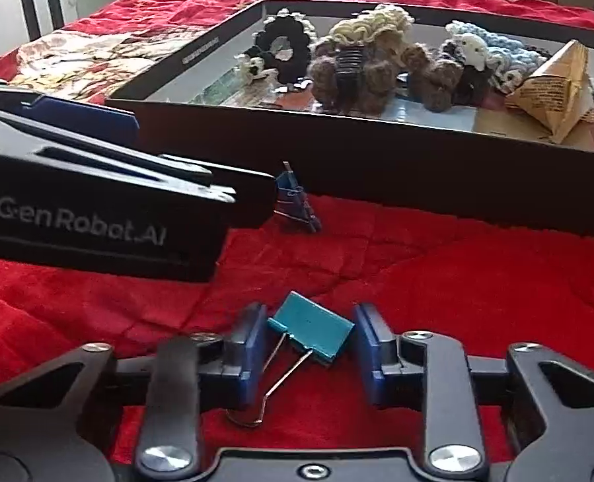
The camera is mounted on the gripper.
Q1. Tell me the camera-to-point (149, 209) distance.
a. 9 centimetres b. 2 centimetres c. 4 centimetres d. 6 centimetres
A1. a.

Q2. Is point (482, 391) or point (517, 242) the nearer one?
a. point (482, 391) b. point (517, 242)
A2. a.

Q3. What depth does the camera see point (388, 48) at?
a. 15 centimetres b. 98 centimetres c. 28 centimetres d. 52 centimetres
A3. c.

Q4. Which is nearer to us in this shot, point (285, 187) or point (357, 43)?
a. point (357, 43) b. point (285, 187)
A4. b.

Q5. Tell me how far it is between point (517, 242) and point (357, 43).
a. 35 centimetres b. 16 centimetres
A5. b.

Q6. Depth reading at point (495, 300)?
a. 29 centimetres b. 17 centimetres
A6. b.

